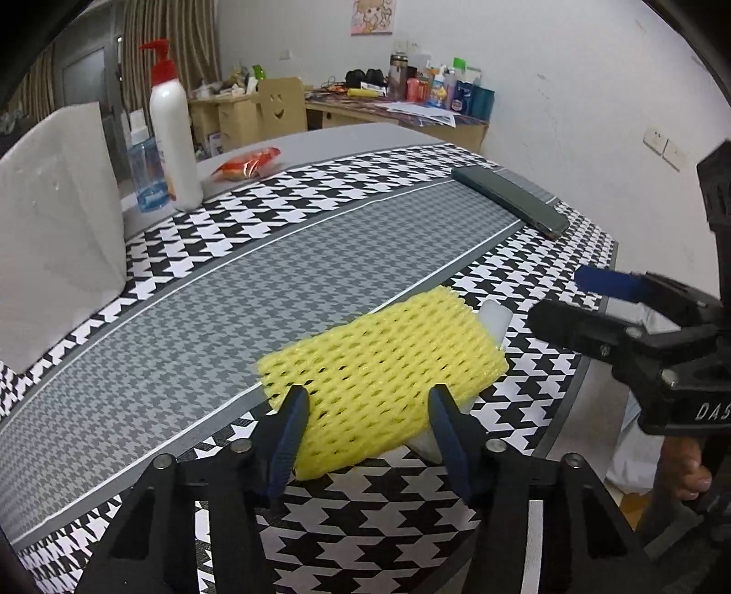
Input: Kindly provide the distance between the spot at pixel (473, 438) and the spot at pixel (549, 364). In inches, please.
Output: Best guess: 4.6 in.
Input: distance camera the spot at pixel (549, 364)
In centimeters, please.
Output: It's roughly 15.6 cm from the lens.
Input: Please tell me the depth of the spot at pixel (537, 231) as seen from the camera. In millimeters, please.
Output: Looks like 268 mm.
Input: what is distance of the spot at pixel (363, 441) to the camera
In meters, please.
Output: 0.108 m or so.
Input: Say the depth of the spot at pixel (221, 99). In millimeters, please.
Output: Close to 1183 mm.
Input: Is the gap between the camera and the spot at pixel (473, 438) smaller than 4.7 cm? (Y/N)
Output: N
